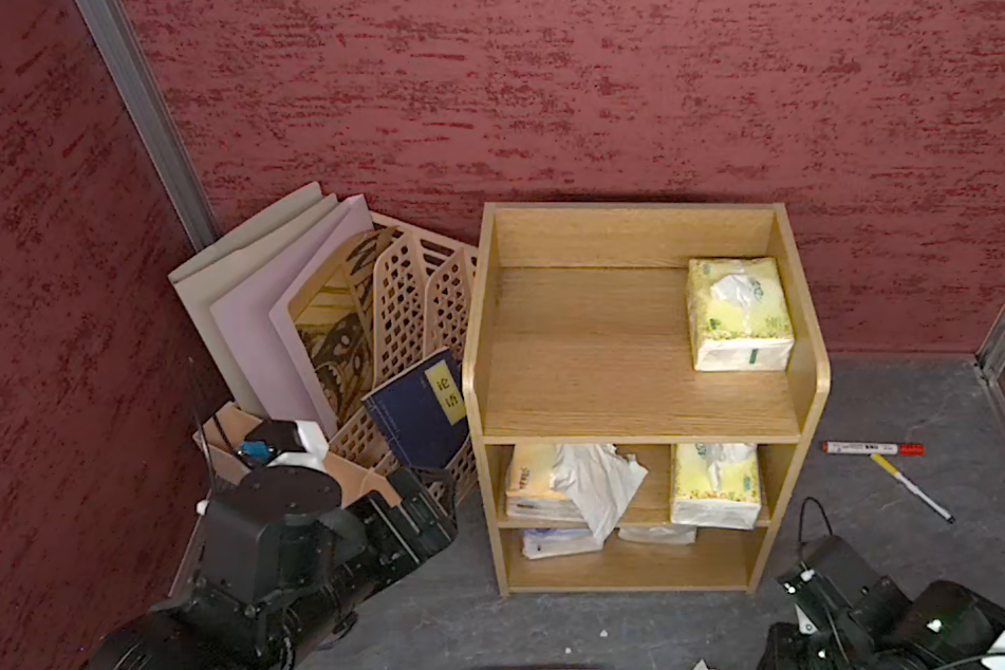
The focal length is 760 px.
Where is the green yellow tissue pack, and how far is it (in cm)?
(741, 318), 74.8 cm
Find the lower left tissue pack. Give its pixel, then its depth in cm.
(595, 485), 80.6 cm
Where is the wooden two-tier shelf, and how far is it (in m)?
(646, 382), 0.766 m
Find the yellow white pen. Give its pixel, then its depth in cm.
(905, 479), 107.8 cm
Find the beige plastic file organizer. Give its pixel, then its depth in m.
(415, 386), 0.964 m
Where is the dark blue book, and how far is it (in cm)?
(412, 406), 97.2 cm
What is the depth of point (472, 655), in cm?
91.5
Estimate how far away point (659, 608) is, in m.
0.96
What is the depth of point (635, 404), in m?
0.74
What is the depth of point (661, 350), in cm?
79.3
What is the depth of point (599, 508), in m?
0.81
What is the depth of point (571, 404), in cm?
74.7
